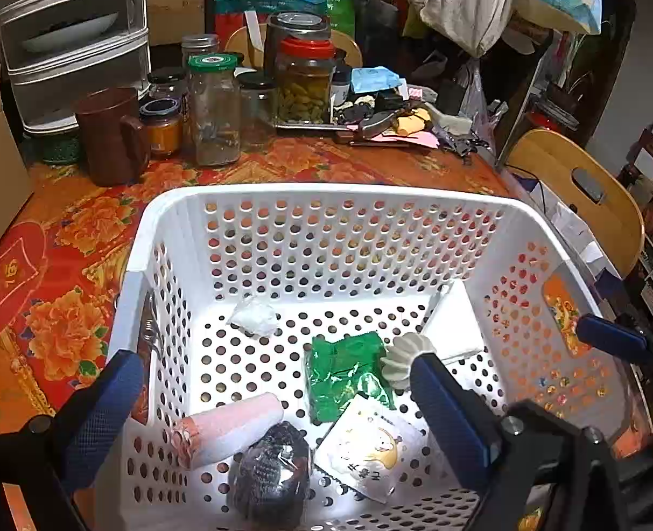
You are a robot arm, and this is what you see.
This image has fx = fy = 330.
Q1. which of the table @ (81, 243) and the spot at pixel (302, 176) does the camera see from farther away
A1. spot at pixel (302, 176)

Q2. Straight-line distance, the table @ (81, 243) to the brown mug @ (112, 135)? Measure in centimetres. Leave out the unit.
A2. 13.3

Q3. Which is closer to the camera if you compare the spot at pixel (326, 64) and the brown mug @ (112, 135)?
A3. brown mug @ (112, 135)

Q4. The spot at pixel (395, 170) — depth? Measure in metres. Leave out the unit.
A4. 0.476

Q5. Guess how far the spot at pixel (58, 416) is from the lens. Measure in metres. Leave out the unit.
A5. 0.058

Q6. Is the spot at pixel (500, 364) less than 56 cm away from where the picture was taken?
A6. Yes.

